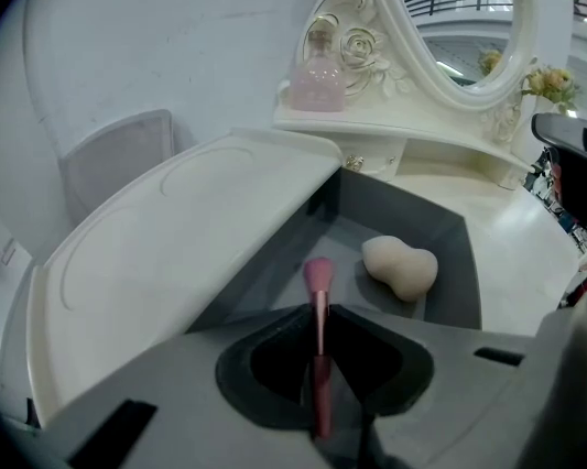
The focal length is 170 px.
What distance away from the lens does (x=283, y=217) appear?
8.9cm

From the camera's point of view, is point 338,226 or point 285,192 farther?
point 338,226

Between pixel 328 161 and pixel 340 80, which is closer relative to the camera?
pixel 328 161

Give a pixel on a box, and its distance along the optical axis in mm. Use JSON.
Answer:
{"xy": [457, 266], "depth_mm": 86}

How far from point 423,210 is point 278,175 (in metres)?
0.117

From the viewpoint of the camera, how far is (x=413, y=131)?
14.7 cm

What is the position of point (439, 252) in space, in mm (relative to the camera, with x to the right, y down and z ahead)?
(125, 18, 111)

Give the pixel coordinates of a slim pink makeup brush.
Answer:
(318, 275)

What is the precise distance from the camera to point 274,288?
4.93 inches

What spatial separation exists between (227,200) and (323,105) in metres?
0.177

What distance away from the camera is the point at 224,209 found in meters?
0.094

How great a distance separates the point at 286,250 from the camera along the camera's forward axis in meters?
0.145

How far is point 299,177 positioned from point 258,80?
0.833 feet

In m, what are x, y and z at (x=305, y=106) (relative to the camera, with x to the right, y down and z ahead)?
(0.011, -0.160, 0.174)

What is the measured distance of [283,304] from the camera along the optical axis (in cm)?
11.8

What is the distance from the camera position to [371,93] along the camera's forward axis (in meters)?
0.204

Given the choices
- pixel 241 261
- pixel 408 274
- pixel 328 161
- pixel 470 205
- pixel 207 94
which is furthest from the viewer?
pixel 207 94

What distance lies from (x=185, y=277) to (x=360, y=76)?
32.6 centimetres

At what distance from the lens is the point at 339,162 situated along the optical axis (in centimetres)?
12.1
